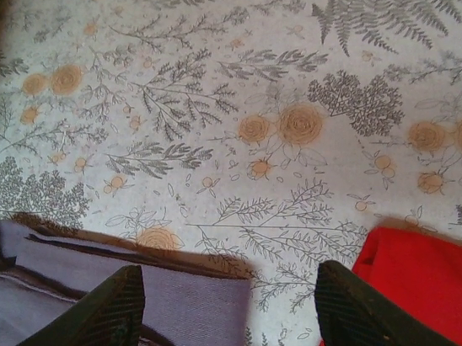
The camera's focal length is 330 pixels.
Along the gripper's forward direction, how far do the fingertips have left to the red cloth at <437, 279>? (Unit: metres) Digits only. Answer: 0.092
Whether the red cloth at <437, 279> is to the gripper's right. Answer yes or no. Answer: Yes
